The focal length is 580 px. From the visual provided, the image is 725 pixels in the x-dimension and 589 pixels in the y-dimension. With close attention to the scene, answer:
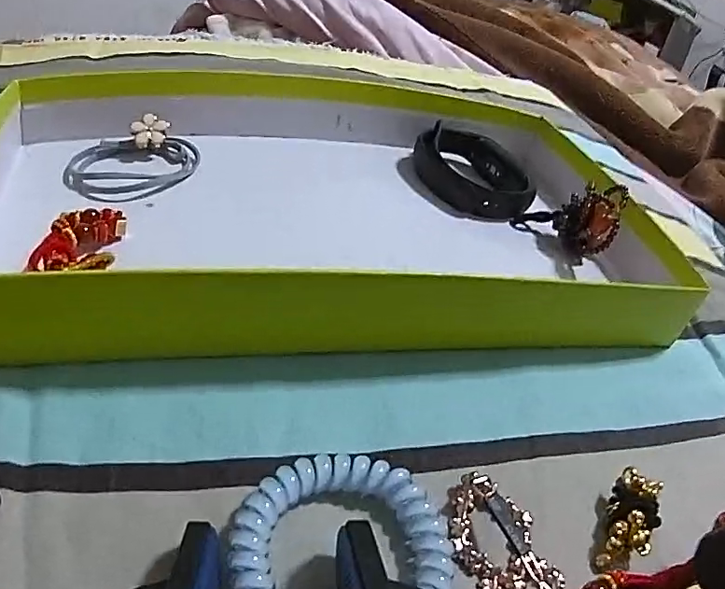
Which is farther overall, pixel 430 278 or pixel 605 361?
pixel 605 361

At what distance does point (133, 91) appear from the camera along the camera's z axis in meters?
0.24

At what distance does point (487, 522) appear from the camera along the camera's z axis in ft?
0.46

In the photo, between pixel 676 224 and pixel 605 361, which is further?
pixel 676 224

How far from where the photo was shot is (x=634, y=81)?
2.591ft

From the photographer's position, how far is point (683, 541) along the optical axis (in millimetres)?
152

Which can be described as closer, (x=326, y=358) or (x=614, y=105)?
(x=326, y=358)

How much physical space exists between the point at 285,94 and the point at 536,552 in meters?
0.22

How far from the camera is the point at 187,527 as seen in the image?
108 millimetres

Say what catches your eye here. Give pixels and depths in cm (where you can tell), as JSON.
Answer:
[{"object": "red clip", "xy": [78, 240], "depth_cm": 17.3}, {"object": "rose-gold hair clip", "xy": [508, 571], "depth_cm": 13.1}, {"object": "green tray", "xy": [284, 315], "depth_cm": 15.3}, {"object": "blue coil tie", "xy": [330, 562]}, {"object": "grey flower hair tie", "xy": [134, 165]}, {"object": "black band", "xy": [475, 179]}]

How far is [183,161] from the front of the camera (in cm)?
23.3

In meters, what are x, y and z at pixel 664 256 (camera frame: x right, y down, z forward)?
(0.138, -0.022, 0.236)

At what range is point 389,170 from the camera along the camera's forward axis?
274 millimetres

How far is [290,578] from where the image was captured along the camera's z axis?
0.381 feet

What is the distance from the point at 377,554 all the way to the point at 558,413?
9.9cm

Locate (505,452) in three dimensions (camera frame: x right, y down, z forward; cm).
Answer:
(4.3, 4.5, 16.1)

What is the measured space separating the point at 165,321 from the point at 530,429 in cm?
11.2

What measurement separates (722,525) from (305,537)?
11.5 cm
